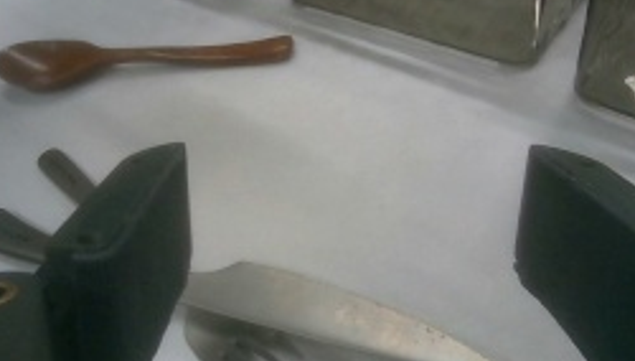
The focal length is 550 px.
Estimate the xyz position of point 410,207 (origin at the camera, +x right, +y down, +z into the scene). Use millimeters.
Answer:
(36, 10, 217)

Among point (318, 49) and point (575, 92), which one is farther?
point (318, 49)

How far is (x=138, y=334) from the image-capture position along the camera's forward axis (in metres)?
0.074

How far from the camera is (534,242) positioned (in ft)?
0.306

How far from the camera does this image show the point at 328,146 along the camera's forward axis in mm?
246

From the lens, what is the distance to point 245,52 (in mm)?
291

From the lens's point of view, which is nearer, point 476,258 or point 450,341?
point 450,341

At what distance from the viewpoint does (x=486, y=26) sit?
0.242 meters

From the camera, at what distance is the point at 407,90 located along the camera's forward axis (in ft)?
0.848

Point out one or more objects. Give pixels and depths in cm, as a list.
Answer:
- metal knife [339, 316]: 17.5 cm

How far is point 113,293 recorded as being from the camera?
6.6 centimetres

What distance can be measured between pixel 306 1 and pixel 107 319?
0.275m

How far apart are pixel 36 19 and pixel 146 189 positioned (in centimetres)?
36.1

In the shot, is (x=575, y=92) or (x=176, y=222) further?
(x=575, y=92)

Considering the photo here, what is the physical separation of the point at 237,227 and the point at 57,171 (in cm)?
10.4

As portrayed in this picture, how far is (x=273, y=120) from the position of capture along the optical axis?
26.3cm

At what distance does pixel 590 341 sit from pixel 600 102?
0.169 m

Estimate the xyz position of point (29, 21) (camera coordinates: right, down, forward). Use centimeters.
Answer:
(-20.2, -11.1, 37.4)
